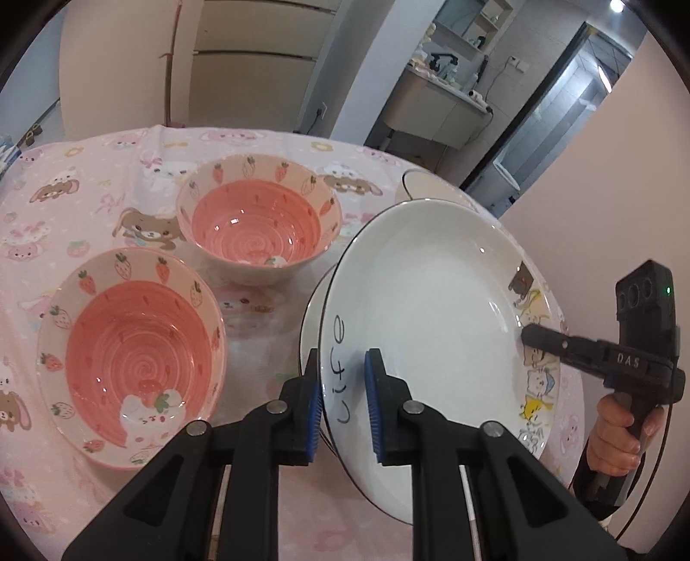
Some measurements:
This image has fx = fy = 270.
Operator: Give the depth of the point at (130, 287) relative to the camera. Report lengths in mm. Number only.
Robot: 128
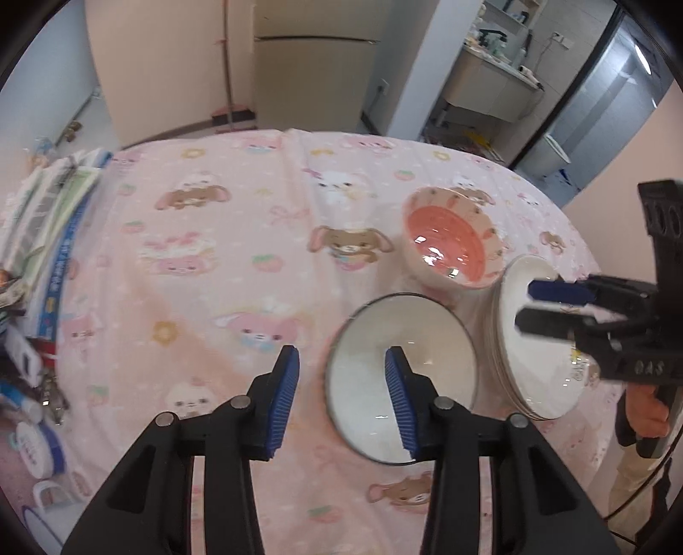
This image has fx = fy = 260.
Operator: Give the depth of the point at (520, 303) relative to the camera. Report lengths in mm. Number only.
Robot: 277
